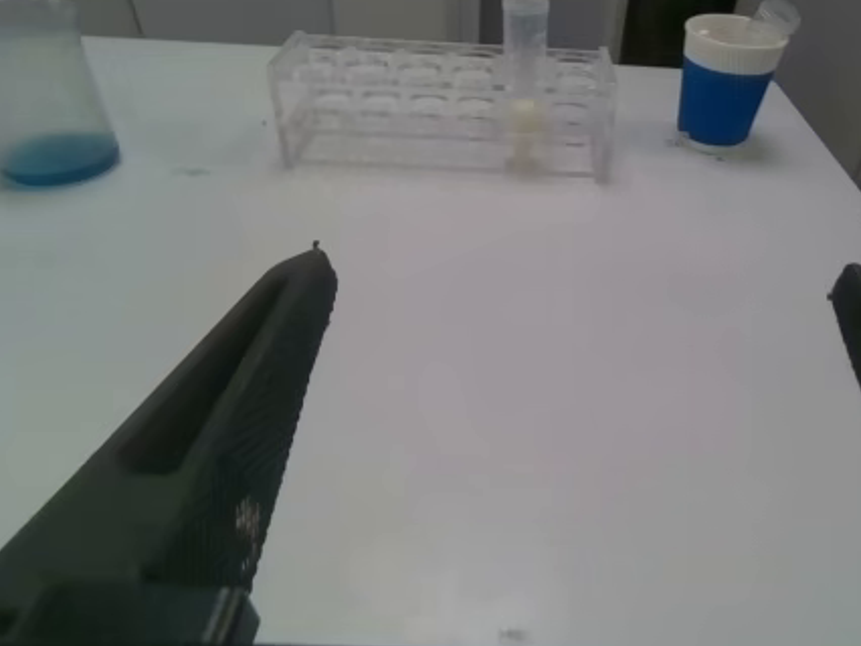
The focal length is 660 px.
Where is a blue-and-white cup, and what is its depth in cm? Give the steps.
Pixel: (732, 49)
Edge pixels: (726, 148), (738, 17)
Size in pixels = √((738 - 726)² + (148 - 17)²) = 132 px
True size ≈ 10.1 cm
Depth = focal length × true size / size in pixels = 660 × 10.1 / 132 = 50.5 cm
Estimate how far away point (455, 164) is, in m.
0.490
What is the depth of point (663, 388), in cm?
33.3
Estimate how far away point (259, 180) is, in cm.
46.2
